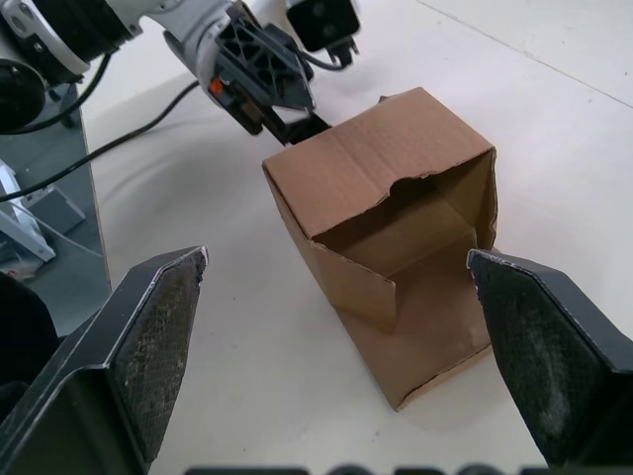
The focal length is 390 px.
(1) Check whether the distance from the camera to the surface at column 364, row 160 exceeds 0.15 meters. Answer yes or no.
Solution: Yes
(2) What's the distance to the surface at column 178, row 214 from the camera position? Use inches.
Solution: 12.2 inches
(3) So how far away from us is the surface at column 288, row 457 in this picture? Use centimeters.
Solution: 19.5 centimeters
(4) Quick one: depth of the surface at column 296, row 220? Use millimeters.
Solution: 187 millimeters
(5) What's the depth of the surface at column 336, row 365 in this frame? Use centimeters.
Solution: 21.4 centimeters
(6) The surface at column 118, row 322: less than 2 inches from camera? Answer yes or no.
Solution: No
